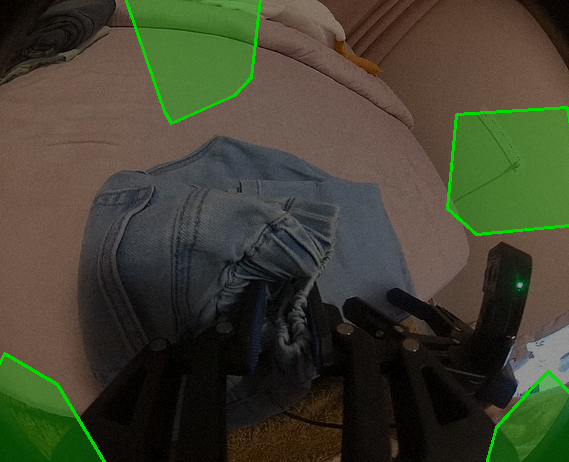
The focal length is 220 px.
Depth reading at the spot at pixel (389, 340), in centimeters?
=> 11.0 cm
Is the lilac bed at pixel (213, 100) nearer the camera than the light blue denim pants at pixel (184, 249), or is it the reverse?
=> the light blue denim pants
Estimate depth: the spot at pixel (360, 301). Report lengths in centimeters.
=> 14.4 cm
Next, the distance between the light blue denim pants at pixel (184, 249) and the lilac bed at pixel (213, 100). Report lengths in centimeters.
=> 23.5 cm
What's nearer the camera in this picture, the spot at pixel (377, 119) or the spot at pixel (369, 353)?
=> the spot at pixel (369, 353)
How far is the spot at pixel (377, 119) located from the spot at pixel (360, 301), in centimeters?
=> 65.7 cm
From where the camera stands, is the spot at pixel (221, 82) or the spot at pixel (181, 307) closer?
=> the spot at pixel (181, 307)
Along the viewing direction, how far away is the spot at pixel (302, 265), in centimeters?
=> 10.5 cm
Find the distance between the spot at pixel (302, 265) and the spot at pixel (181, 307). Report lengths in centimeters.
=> 6.3 cm
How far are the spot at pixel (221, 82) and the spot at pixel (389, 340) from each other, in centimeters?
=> 36.9 cm
